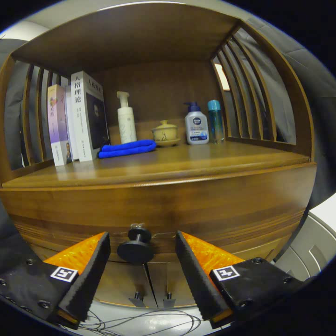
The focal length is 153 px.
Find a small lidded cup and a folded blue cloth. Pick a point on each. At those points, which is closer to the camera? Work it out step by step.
Small lidded cup: pixel (165, 133), depth ≈ 38.9 cm
Folded blue cloth: pixel (126, 148), depth ≈ 34.2 cm
Compare the depths: 34.2 < 38.9
Closer to the camera: folded blue cloth
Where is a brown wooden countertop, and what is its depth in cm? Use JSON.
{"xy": [169, 170], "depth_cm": 16.1}
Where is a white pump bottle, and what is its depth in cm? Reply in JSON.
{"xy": [126, 119], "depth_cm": 38.0}
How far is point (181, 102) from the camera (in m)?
0.442
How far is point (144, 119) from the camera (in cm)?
47.1
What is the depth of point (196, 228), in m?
0.158
